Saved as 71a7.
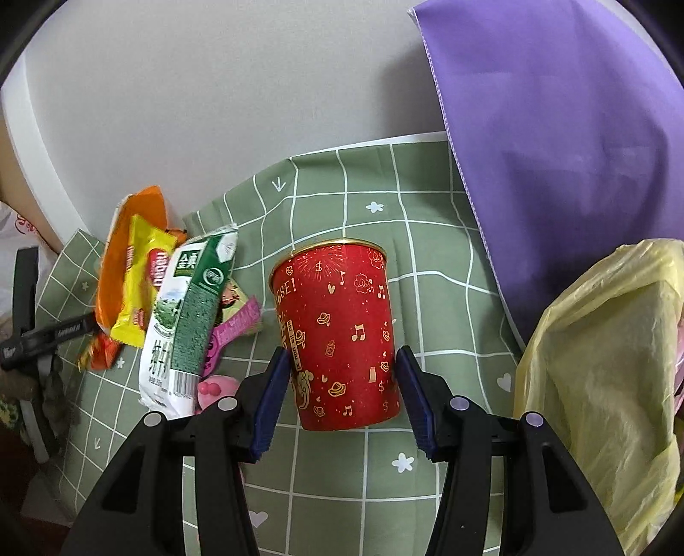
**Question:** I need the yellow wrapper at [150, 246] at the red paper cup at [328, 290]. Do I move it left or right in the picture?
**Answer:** right

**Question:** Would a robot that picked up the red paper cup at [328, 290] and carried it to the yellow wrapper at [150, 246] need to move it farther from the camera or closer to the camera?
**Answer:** farther

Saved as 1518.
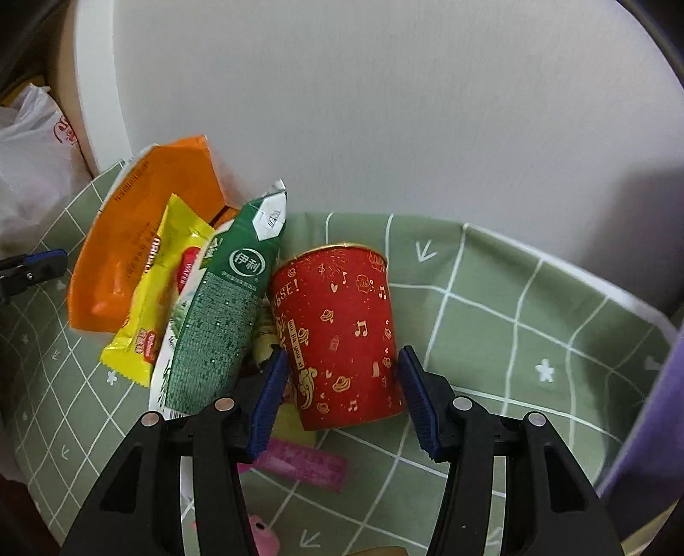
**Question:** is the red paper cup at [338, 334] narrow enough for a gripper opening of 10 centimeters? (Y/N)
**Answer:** Y

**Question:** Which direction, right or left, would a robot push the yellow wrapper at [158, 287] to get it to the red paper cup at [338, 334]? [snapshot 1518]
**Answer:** right

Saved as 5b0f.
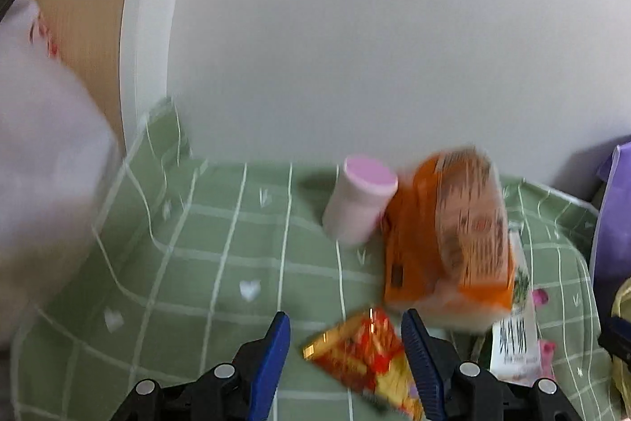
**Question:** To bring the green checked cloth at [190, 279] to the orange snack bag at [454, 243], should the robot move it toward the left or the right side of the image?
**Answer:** right

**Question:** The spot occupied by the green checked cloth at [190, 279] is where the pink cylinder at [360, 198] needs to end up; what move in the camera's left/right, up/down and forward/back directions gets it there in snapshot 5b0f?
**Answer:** 12.2 centimeters left; 6.2 centimeters down; 4.1 centimeters back

